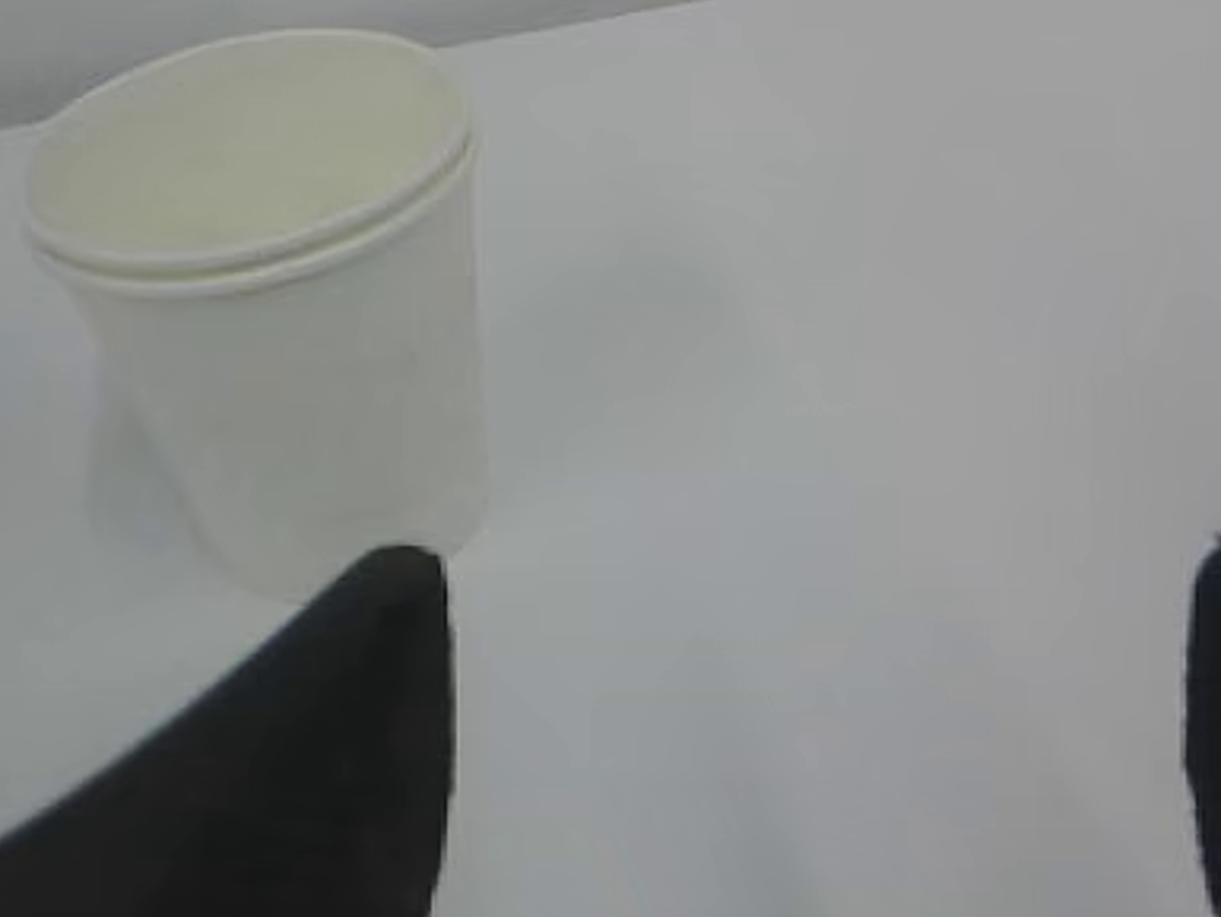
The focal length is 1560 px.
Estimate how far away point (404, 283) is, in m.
0.25
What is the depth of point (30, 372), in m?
0.34
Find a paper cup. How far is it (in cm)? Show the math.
Location: (271, 306)
Edges: (105, 370), (472, 249)
Span in pixels = √((472 − 105)² + (370 − 249)²) = 386 px
True span ≈ 6.2 cm
Depth = focal length × true span / span in pixels = 1560 × 6.2 / 386 = 25.1 cm
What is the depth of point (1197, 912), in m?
0.23
